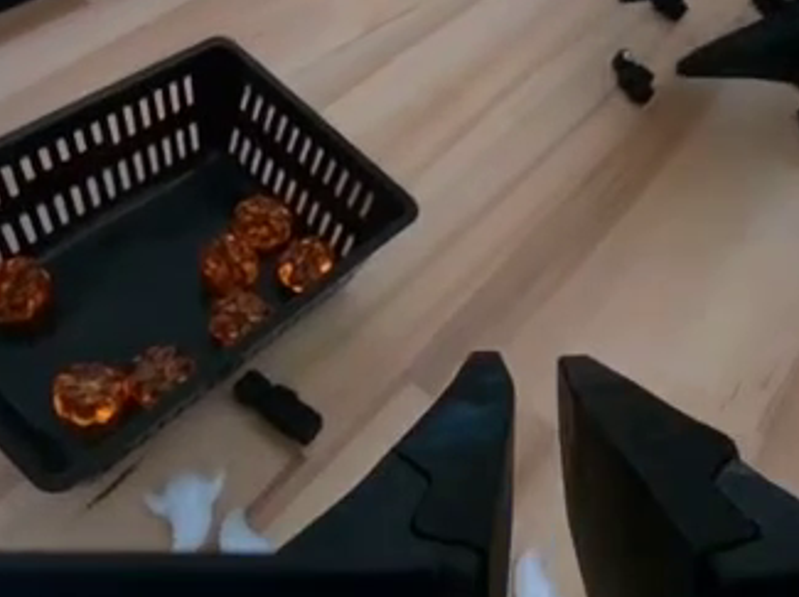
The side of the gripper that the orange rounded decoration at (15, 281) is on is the left.
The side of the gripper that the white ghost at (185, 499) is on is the left.
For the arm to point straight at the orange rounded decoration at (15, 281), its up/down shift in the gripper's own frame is 1.9 in down.
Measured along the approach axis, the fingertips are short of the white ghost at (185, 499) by 4.8 in.
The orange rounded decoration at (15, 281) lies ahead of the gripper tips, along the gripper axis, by 6.6 in.
